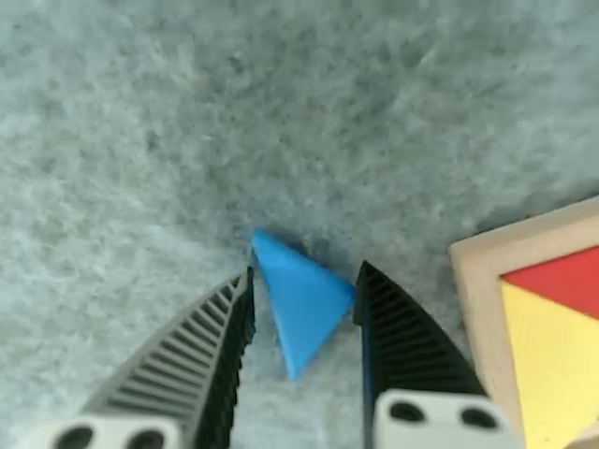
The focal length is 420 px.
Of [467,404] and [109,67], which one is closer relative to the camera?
[467,404]

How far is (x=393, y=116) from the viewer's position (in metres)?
0.114

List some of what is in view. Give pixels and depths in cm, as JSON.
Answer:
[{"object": "blue triangle", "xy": [301, 297], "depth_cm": 11.6}]

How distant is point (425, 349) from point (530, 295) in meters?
0.050

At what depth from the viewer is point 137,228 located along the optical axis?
0.118m

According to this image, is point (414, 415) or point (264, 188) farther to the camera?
point (264, 188)

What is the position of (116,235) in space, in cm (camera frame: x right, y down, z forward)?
(-4.8, 0.4, 11.8)

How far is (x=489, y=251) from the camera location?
0.385ft

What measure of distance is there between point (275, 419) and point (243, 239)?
0.068m

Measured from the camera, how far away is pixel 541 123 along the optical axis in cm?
11.5

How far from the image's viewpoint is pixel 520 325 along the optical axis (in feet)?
0.411

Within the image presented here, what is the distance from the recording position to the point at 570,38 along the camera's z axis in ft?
0.353

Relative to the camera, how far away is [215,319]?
0.103 meters

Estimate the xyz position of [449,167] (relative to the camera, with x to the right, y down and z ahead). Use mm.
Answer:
(44, -15, 119)

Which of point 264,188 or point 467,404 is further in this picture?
point 264,188

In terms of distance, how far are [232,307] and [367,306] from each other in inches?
1.31

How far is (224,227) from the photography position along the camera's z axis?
0.124 metres

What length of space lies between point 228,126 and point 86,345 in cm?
8.2
